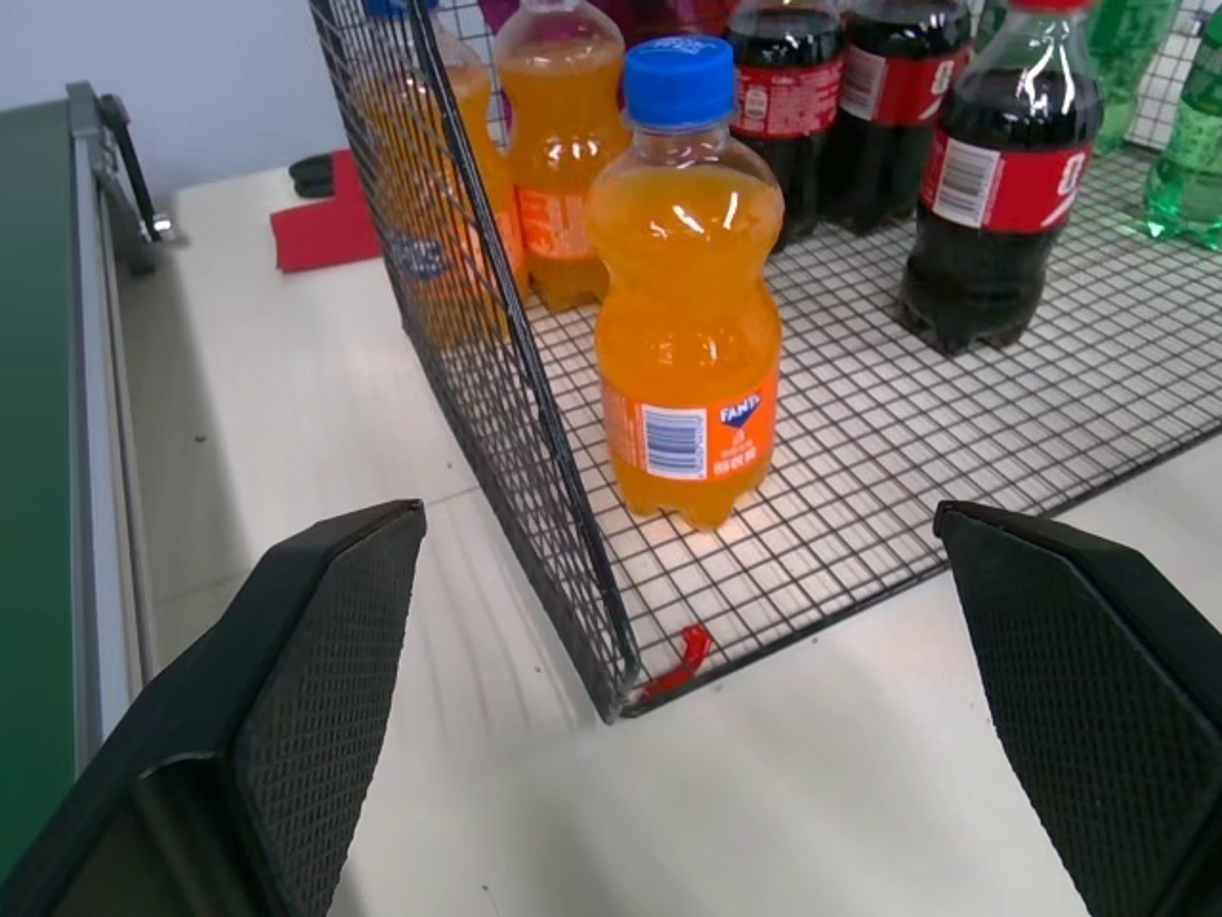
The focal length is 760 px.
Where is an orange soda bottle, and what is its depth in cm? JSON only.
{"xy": [686, 287], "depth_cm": 21.9}
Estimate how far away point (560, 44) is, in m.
0.311
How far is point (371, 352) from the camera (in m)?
0.384
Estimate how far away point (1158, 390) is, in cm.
32.4
